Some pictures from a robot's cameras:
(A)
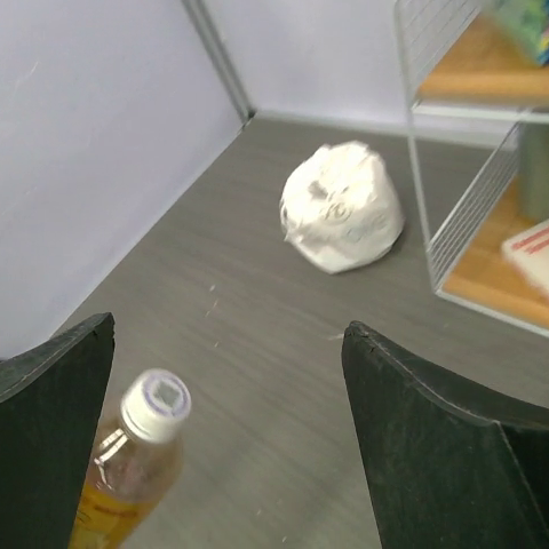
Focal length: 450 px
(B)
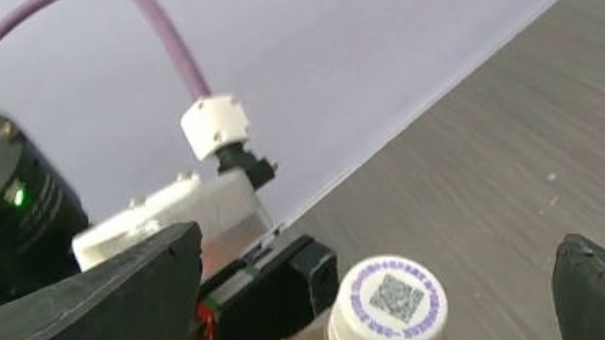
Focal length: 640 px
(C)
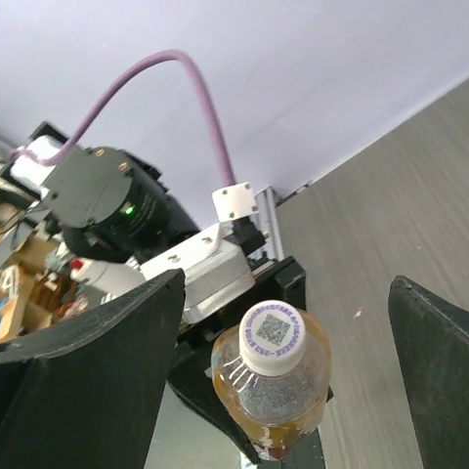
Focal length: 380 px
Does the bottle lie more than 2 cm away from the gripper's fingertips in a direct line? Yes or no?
Yes.
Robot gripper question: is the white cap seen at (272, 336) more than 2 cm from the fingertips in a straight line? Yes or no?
Yes.
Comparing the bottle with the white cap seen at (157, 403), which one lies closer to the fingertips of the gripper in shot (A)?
The white cap.
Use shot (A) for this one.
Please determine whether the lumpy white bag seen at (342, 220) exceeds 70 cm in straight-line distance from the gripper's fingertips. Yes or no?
No.
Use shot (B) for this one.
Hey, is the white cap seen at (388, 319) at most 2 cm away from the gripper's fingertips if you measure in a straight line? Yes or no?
No.
